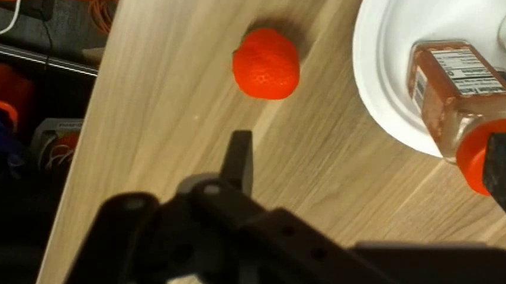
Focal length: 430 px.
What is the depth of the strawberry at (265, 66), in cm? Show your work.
Actual size ≈ 4.5 cm
Edge pixels: (265, 28), (265, 99)
Size in pixels = 99 - 28 = 71 px
Depth = focal length · actual size / size in pixels = 430 · 4.5 / 71 = 27.3 cm
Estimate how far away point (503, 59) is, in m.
0.316
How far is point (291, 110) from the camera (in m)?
0.333
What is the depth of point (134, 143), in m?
0.342
